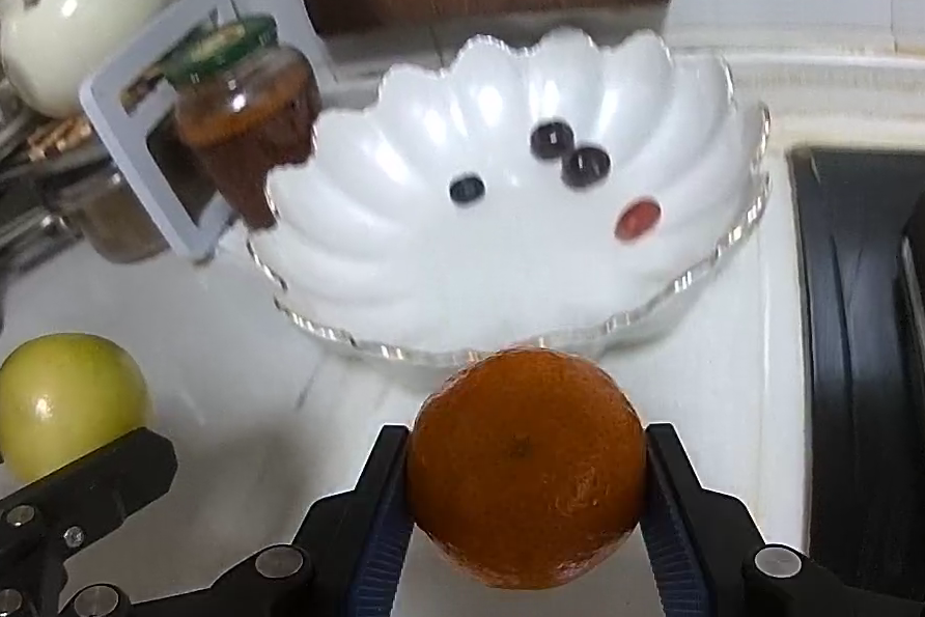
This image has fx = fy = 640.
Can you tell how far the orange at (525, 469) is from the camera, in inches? approx. 3.9 in
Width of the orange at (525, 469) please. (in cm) approx. 4.2 cm
